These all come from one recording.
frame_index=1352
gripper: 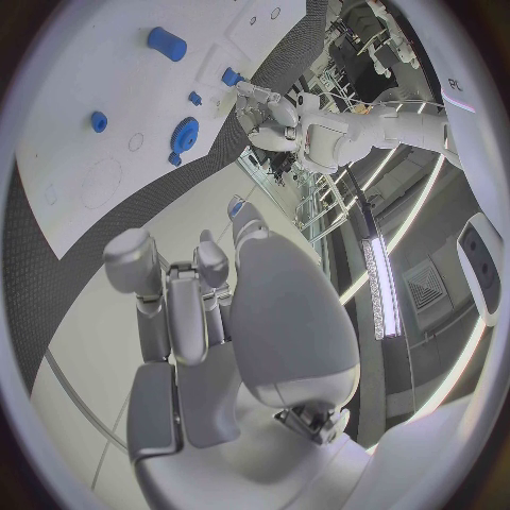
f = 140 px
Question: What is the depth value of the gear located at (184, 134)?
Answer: ~19.9 cm.

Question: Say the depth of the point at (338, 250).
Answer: ~231.3 cm.

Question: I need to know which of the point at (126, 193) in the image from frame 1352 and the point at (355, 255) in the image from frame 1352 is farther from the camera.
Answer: The point at (355, 255) in the image from frame 1352.

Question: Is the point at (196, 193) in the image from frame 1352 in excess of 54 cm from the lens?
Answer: Yes.

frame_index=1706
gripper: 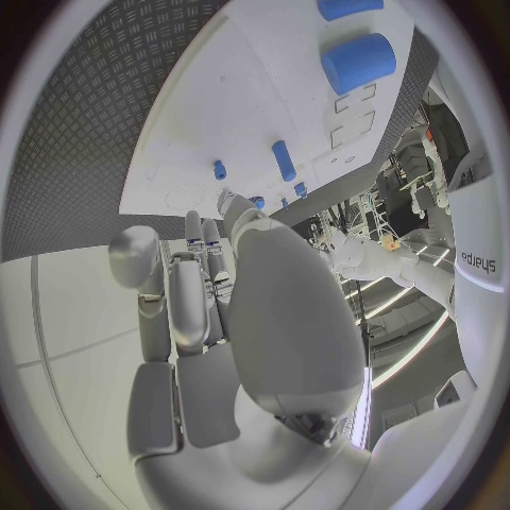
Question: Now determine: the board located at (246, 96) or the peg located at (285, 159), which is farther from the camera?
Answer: The peg.

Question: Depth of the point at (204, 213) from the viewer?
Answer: ~27.5 cm.

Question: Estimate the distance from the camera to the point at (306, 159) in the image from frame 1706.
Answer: ~20.7 cm.

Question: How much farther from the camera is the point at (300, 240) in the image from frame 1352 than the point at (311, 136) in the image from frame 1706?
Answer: 109.9 cm.

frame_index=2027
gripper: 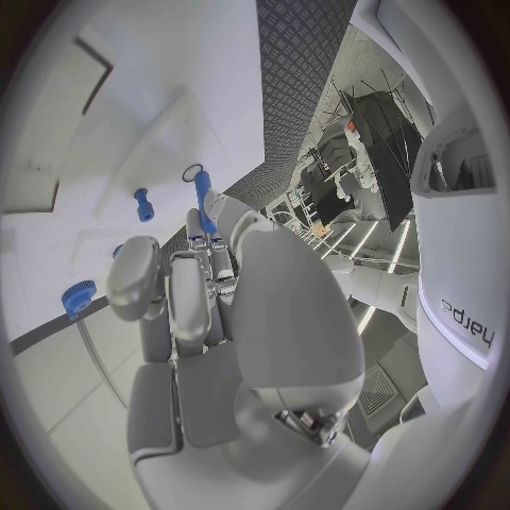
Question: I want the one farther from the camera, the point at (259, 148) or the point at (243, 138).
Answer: The point at (259, 148).

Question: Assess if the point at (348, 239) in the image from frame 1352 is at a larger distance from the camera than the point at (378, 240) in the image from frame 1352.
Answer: Yes.

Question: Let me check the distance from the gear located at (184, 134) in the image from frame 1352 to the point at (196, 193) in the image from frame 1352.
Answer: ~79.2 cm.

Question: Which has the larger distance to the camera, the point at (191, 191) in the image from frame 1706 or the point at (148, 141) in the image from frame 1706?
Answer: The point at (191, 191) in the image from frame 1706.

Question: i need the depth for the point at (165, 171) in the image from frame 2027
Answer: ~9.8 cm.

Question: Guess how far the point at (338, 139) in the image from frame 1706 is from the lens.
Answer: ~16.5 cm.

